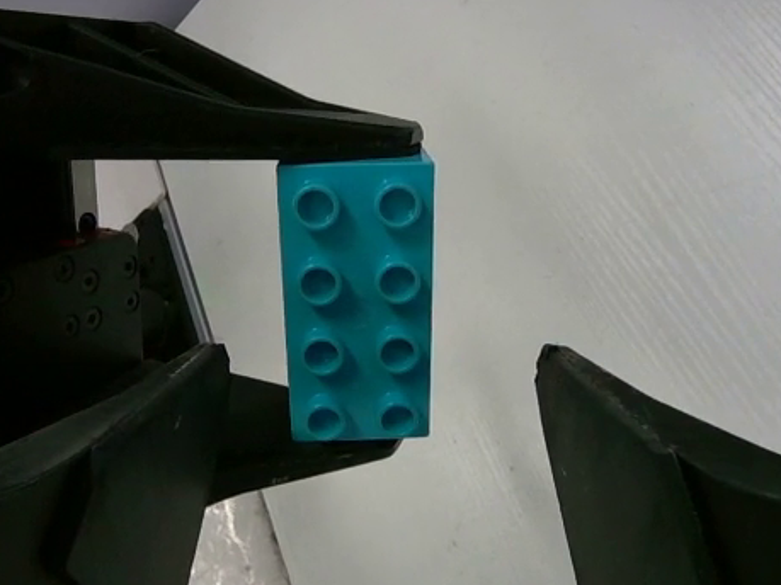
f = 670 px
distance from fingertips to the teal-blue lego at [358, 220]? Reply in plain English.
Answer:
The teal-blue lego at [358, 220] lies roughly 1.3 inches from the fingertips.
